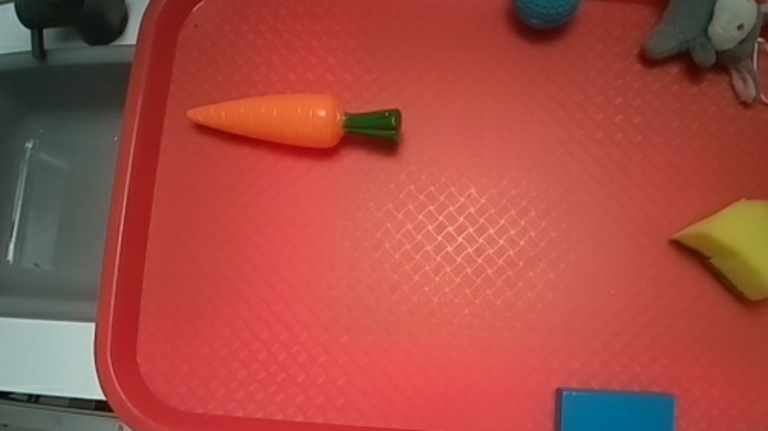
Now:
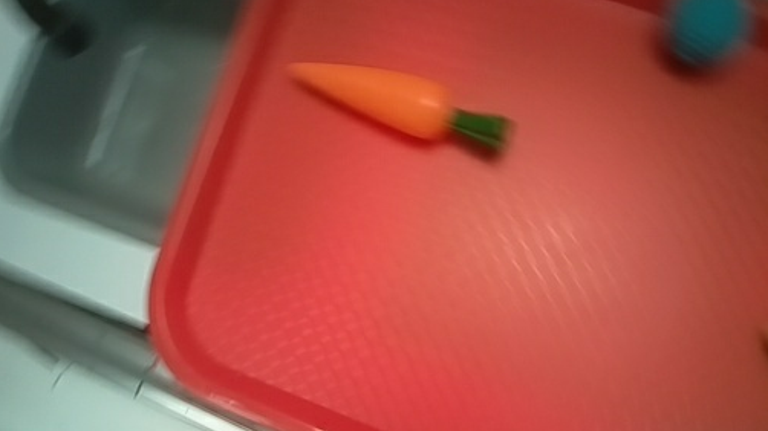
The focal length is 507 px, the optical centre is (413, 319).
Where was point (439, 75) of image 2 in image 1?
[324, 91]
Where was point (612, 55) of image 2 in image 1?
[471, 37]
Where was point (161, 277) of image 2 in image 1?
[104, 344]
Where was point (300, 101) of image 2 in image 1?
[200, 145]
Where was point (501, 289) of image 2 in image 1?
[433, 264]
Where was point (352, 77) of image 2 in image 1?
[244, 110]
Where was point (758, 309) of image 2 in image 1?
[662, 219]
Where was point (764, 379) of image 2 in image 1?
[688, 278]
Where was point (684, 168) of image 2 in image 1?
[561, 117]
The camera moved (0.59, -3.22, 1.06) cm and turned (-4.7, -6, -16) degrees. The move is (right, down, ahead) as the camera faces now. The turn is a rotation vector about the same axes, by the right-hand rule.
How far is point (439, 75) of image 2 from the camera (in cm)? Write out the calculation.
Match in image 1: (324, 91)
Lens distortion: small
With the camera's turn undone = (324, 91) rotated by (4.7, 6, 16) degrees = (449, 32)
Shift in y = 32 - 75 = -43 px
Pixels from centre = 32 - 319 = -287 px
Depth = (focal length * move down - pixels from centre * move ahead) / shift = (507 * (-3.22) - (-287) * 1.06) / (-43) = (-1632.54 - (-304.22)) / (-43) = -1328.32 / (-43) = 30.9 cm
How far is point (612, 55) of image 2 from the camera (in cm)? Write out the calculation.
Match in image 1: (471, 37)
Lens distortion: too large to triangulate
Depth: about 29.6 cm
